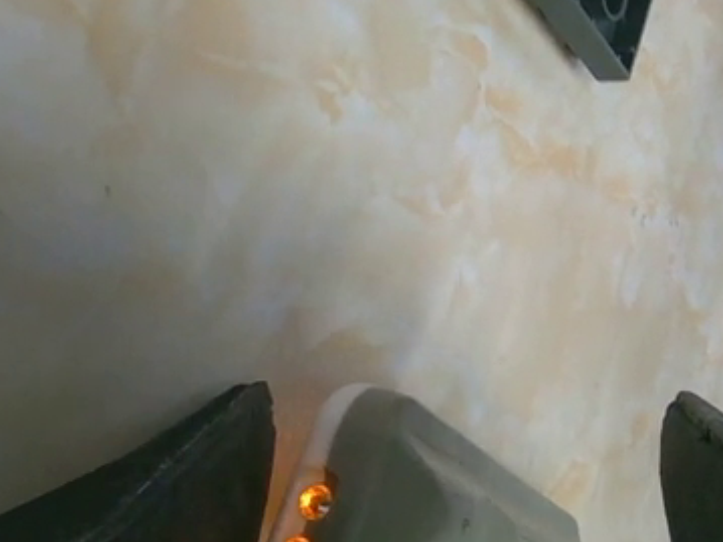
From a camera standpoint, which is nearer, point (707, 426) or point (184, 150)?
point (707, 426)

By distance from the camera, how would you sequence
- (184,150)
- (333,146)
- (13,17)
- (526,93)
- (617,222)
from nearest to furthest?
1. (13,17)
2. (184,150)
3. (333,146)
4. (526,93)
5. (617,222)

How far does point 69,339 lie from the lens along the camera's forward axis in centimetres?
12.8

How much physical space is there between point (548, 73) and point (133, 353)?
129 mm

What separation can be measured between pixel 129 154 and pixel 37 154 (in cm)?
1.4

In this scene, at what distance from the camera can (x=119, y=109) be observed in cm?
12.9

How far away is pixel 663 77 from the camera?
0.868 ft

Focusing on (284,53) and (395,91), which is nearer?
(284,53)

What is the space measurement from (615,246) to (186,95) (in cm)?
15.8

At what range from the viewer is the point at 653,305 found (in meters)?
0.284

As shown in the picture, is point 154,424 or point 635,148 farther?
point 635,148

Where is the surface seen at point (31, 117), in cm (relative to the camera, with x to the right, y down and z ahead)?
(-4.3, -2.0, 12.0)

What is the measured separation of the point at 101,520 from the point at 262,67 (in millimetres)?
82

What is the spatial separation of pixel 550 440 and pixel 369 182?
10.9 cm

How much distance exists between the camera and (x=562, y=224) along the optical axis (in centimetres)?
23.0

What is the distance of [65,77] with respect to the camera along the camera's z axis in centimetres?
12.3

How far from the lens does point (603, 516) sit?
277mm

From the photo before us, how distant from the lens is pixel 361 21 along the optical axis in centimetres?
16.3

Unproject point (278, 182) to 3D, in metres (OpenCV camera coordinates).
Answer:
(-0.014, -0.015, 0.154)

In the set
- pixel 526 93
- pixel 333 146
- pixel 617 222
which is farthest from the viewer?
pixel 617 222

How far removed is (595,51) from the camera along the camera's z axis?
209 millimetres

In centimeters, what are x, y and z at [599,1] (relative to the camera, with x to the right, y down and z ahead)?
(5.7, -6.4, 20.4)

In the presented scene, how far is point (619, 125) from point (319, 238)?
123 mm
